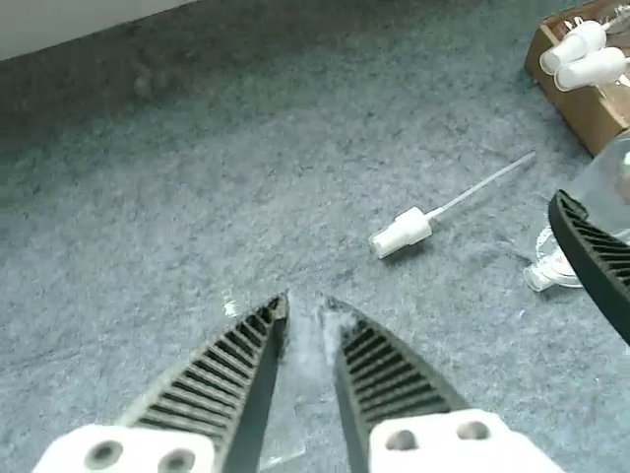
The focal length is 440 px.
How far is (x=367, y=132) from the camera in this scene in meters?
0.36

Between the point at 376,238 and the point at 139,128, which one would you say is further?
the point at 139,128

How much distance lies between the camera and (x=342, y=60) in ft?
1.29

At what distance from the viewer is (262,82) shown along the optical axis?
1.290ft

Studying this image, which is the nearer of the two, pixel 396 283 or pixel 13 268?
pixel 396 283

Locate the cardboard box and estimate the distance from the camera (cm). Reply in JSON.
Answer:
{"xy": [581, 109], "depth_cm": 33.4}

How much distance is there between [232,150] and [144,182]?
0.253 ft

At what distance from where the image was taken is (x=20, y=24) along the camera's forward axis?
1.316ft

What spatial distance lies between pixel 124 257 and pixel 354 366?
0.29 meters

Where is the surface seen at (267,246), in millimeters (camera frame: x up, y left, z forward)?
(-8, 37, 336)

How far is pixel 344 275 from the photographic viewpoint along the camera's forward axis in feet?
1.06

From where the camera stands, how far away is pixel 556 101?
355 mm

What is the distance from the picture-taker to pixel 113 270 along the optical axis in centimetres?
34.1

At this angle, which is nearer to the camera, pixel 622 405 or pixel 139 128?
pixel 622 405

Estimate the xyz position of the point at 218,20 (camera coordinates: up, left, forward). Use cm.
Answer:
(20.5, 9.2, 42.3)

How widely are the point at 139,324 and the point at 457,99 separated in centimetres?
30.7

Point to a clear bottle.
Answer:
[312,359]

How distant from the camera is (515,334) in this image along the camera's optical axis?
0.30 meters

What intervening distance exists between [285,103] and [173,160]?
0.11 metres
